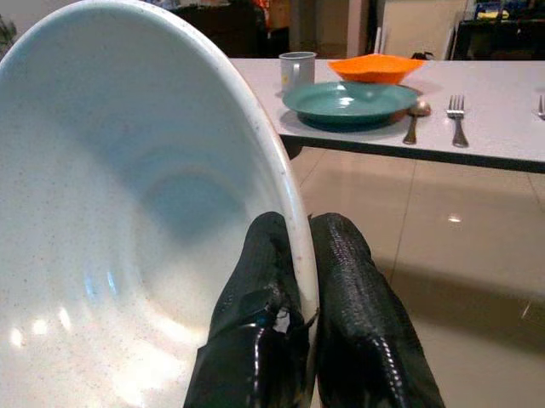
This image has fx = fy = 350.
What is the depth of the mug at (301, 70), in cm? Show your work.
True size ≈ 7.5 cm
Opposite edges: (281, 72), (314, 69)
Size in pixels = sqrt((314 - 281)^2 + (72 - 69)^2) = 33 px
Depth = focal length * true size / size in pixels = 350 * 7.5 / 33 = 79.5 cm
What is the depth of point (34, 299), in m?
0.14
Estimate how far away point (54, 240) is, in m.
0.14
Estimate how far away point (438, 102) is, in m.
0.64
